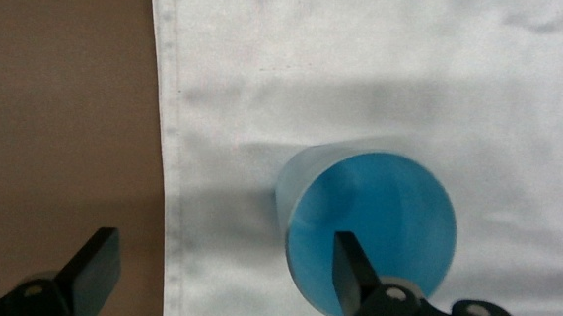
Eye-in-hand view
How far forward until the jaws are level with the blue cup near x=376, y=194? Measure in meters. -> 0.070 m
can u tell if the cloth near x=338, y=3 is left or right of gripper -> right
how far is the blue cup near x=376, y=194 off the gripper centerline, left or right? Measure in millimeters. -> right by 87 mm
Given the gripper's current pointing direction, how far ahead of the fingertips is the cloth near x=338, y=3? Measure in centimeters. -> 8.6 cm
